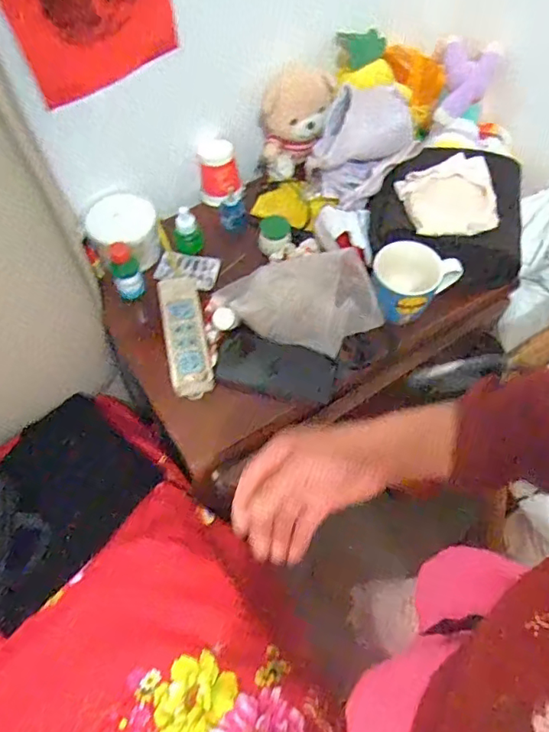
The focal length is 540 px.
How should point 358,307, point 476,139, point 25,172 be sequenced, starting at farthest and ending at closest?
point 476,139 > point 25,172 > point 358,307

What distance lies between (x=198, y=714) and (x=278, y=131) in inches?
32.96

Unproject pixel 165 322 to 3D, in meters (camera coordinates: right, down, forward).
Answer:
(-0.154, -0.061, 0.760)

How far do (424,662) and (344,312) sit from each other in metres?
0.378

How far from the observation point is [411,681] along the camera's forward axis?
19.69 inches

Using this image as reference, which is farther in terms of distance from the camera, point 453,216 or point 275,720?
point 453,216

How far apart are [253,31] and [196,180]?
22.5 centimetres

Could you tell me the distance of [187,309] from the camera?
2.517 ft

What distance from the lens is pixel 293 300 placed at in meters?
0.692

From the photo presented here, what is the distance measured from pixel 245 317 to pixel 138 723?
20.60 inches

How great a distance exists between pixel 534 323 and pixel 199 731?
820mm

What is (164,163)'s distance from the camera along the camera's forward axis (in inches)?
32.03

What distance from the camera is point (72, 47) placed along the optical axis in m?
0.633

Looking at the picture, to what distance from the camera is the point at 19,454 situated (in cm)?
82.7

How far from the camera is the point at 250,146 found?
863mm

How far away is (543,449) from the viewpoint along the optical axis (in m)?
0.401

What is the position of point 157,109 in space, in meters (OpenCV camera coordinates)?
(-0.164, -0.358, 0.754)

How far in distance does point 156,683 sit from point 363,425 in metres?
0.491

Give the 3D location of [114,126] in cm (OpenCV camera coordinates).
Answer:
(-21.7, -32.4, 72.9)

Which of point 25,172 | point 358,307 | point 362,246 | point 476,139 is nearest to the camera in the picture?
point 358,307

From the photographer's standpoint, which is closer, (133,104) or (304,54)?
(133,104)

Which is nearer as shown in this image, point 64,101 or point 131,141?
point 64,101

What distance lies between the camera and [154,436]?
0.879 m
